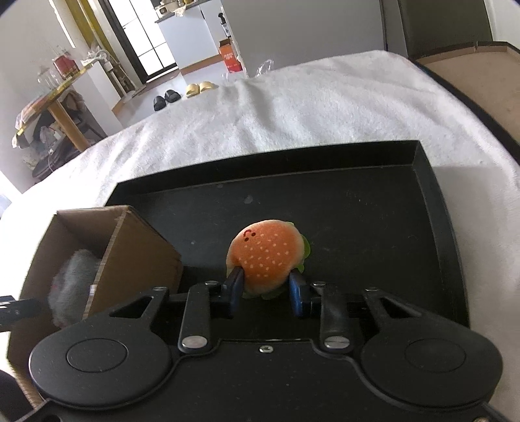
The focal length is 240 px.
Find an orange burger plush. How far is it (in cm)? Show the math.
Pixel: (266, 253)
Endpoints: (242, 229), (286, 281)
Size in the image = sqrt((286 - 242)**2 + (281 - 229)**2) = 68 px
True size ~ 3.7 cm
Distance from the camera = focal length * true size / size in the image = 240 * 3.7 / 68 = 13.1 cm
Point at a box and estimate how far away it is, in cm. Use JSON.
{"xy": [129, 253], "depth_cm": 14.8}
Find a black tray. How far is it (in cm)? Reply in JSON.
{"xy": [357, 207], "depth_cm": 20.5}
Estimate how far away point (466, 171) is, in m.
0.189
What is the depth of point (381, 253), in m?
0.175
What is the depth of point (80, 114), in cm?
109.3
